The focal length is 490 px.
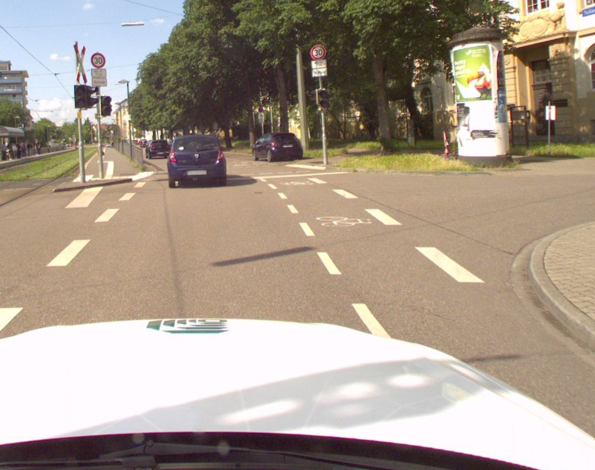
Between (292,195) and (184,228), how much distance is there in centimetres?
425

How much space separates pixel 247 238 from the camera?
7.49 m

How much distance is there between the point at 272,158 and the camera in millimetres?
24494

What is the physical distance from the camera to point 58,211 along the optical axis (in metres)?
9.82

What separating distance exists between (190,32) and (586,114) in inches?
814

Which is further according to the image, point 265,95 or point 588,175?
point 265,95

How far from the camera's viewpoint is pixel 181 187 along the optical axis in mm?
13961

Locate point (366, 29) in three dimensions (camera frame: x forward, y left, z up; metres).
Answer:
(17.72, -2.42, 7.22)

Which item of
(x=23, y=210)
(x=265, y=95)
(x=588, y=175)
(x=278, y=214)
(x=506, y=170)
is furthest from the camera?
(x=265, y=95)

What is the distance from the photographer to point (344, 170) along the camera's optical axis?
18.0m

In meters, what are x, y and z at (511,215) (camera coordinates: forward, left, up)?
(9.49, -3.44, 0.42)

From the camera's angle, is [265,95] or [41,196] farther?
[265,95]

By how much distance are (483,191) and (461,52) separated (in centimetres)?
651

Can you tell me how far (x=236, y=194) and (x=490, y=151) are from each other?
8685mm

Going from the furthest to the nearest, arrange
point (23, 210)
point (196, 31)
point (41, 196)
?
point (196, 31), point (41, 196), point (23, 210)

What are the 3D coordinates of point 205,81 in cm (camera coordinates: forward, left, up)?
(3749, 724, 1180)

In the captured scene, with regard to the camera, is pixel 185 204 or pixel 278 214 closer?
pixel 278 214

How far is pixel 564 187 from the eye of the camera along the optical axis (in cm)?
1267

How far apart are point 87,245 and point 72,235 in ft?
3.38

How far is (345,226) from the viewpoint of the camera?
27.6 ft

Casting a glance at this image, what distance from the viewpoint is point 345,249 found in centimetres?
695

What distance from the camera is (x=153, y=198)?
11625mm

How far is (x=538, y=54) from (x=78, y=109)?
1032 inches
